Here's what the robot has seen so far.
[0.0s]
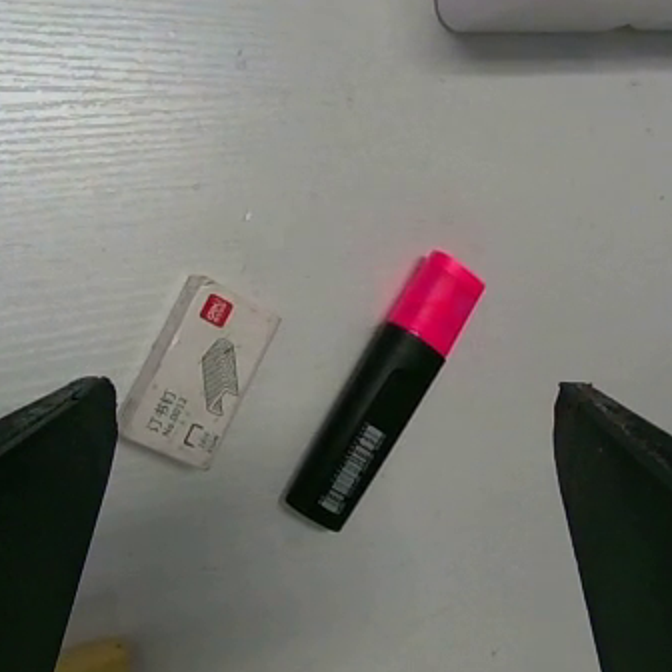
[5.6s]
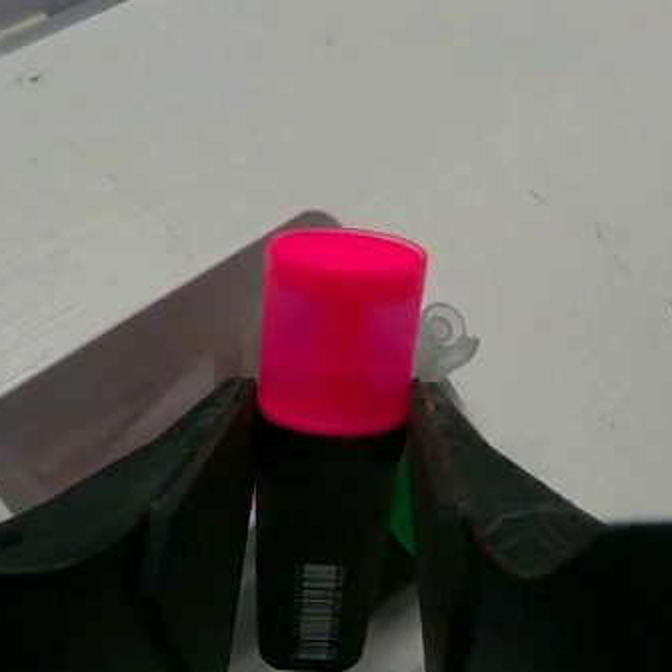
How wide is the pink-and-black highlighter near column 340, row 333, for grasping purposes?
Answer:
2.6 centimetres
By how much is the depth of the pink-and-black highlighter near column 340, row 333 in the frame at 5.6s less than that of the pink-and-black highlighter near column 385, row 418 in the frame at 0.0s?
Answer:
15.3 centimetres
